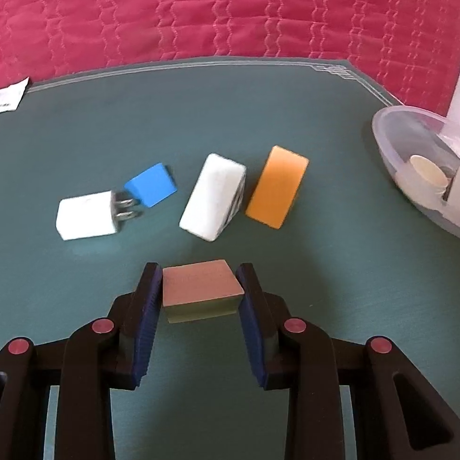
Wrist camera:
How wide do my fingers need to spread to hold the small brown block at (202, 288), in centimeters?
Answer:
about 2.9 cm
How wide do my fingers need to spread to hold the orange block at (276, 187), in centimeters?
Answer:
about 3.2 cm
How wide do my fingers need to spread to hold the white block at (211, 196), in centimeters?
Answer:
about 3.7 cm
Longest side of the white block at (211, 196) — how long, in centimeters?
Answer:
about 6.0 cm
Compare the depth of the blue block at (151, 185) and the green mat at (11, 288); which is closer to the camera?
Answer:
the green mat
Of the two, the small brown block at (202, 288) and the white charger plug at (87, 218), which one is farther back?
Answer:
the white charger plug
